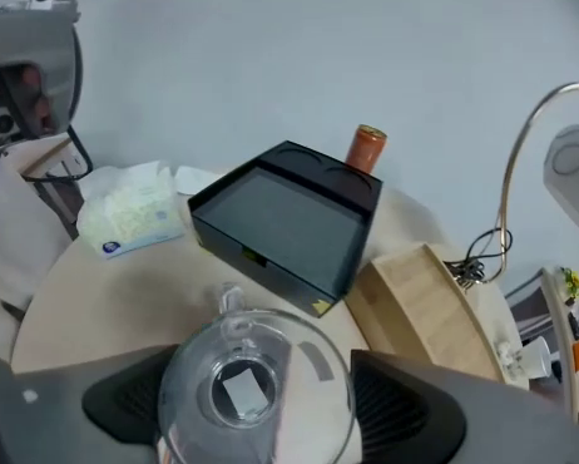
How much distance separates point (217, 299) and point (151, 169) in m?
0.192

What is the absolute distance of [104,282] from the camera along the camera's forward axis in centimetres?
18.2

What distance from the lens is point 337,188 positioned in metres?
0.280

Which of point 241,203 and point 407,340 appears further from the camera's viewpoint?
point 241,203

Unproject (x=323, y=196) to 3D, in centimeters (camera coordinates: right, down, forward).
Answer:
(5.1, -5.3, 28.0)

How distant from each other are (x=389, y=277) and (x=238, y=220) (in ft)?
0.599

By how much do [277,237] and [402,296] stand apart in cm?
15.1

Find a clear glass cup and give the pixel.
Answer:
[245,381]

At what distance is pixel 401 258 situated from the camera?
21.2 centimetres

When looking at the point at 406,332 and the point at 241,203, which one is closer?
the point at 406,332

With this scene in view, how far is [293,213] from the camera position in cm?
24.8

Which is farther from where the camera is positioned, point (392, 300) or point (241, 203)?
point (241, 203)

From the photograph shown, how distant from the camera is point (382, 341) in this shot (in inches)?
7.32

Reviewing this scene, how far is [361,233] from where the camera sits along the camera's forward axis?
0.804ft

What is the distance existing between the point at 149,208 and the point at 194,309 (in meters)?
0.138

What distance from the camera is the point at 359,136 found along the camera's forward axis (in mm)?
325

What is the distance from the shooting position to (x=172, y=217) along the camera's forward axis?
8.76 inches

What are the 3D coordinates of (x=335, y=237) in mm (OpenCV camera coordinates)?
(57, 6, 234)
